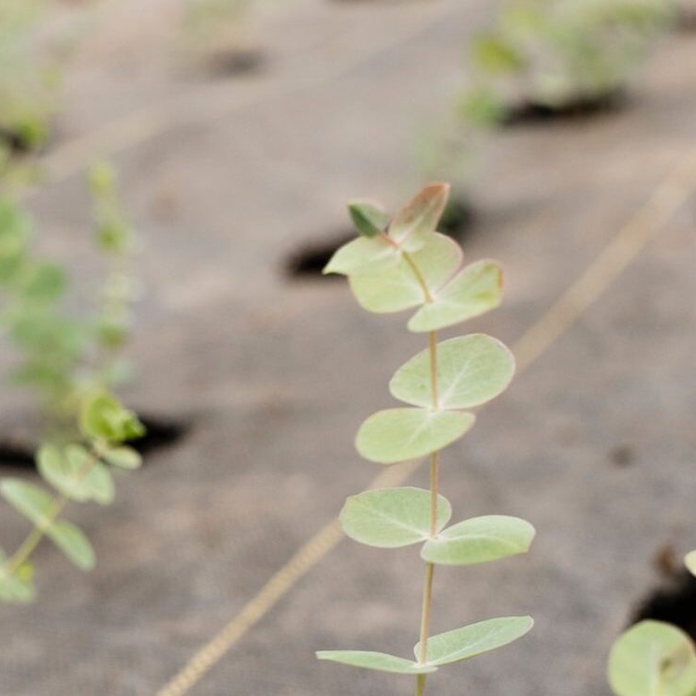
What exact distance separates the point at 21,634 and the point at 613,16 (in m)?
3.35

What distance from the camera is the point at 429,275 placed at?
1.29 metres

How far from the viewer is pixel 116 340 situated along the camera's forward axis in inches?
118

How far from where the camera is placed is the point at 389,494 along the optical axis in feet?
4.43

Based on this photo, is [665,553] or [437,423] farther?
[665,553]

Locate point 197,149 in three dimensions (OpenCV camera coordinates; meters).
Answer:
(-0.51, -0.67, 5.04)

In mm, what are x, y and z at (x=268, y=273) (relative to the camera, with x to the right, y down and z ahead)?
(-231, -212, 4291)

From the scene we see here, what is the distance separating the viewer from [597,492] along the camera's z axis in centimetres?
303

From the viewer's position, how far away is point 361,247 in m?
1.24

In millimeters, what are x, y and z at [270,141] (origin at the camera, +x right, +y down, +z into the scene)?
(-264, -699, 5107)

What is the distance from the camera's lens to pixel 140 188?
480 centimetres

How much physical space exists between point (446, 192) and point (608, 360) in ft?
8.13

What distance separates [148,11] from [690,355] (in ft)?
13.0

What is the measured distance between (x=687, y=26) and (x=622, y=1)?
110 cm

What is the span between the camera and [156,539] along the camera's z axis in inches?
117

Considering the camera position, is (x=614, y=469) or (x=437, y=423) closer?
(x=437, y=423)

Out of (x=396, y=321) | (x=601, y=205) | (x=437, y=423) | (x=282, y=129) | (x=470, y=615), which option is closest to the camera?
(x=437, y=423)

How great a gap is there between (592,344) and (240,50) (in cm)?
294

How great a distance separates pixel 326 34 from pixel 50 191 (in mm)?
1944

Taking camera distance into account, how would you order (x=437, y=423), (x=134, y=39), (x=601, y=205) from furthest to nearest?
(x=134, y=39) > (x=601, y=205) > (x=437, y=423)

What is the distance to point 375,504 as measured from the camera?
135 cm

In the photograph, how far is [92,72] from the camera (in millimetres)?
5917

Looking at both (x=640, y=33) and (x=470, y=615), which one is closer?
(x=470, y=615)
